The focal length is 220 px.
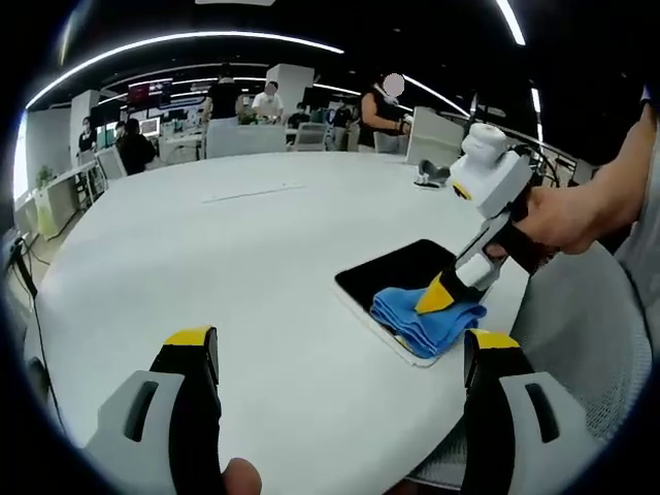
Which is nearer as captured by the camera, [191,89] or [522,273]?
[522,273]

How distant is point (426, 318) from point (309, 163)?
88.5 centimetres

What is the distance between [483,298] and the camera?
278 millimetres

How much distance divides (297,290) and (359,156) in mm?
1213

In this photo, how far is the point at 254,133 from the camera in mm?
1057

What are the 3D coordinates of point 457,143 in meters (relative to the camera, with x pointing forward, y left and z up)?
(1.447, -0.959, 0.811)

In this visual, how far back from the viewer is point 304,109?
372.9 centimetres

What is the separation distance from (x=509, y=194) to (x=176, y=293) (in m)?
0.391

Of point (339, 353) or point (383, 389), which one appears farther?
point (339, 353)

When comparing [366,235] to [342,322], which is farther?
[366,235]

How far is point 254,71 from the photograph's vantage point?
12.027 ft

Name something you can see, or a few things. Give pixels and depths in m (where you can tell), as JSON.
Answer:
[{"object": "mirror", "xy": [398, 270]}, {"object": "blue cloth", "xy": [417, 319], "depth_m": 0.212}]

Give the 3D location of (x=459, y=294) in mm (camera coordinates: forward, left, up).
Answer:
(187, -118, -49)

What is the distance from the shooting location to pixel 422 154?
1.252 meters

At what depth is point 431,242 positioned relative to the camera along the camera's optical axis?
16.07 inches

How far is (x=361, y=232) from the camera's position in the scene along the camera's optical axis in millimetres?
420

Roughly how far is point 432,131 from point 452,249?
1164mm

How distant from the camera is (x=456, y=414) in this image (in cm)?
13.4
